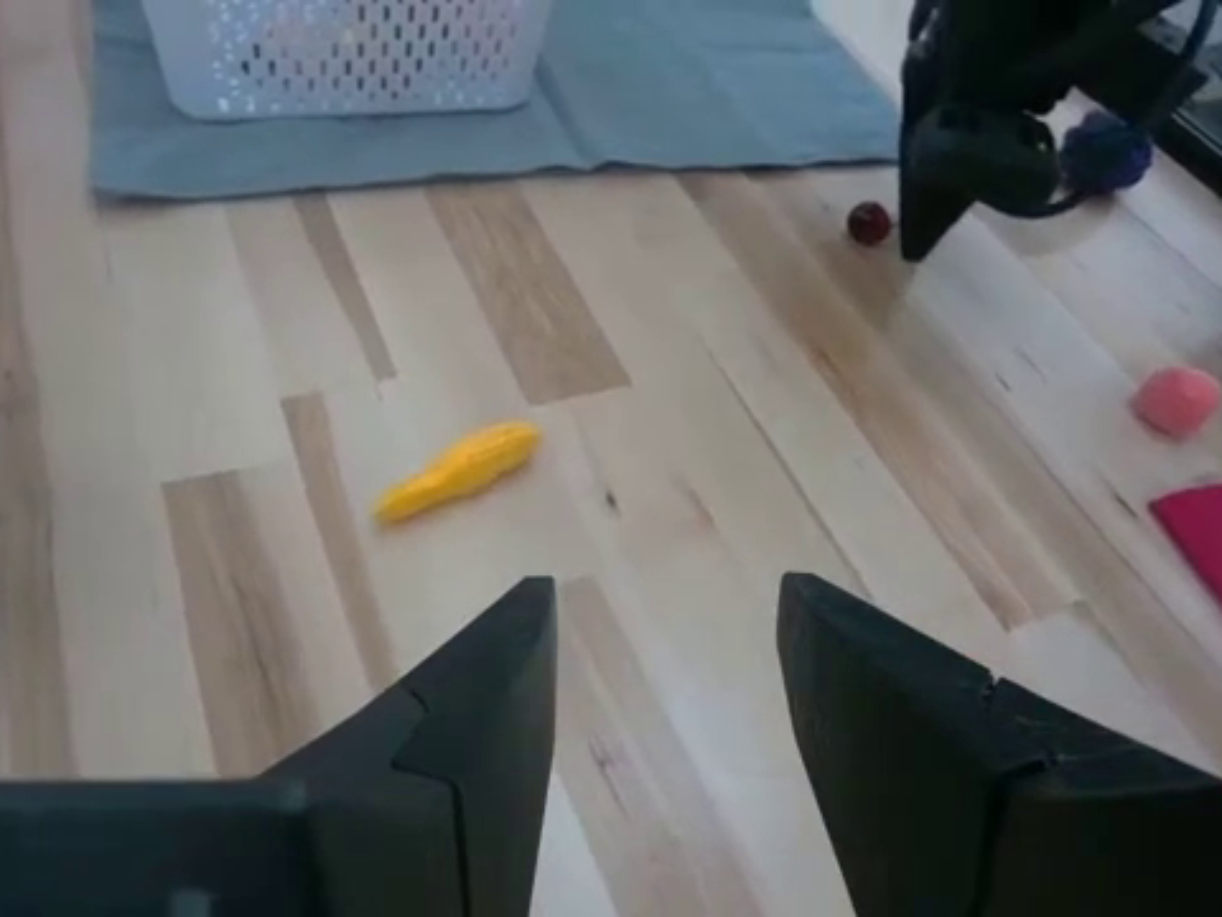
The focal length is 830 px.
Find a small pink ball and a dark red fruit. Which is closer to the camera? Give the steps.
Small pink ball: at (1179, 396), depth ≈ 38.2 cm
Dark red fruit: at (869, 217), depth ≈ 43.0 cm
Depths: 38.2 < 43.0
Closer to the camera: small pink ball
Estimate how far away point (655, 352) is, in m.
0.350
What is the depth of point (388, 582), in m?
0.262
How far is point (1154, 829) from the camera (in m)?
0.044
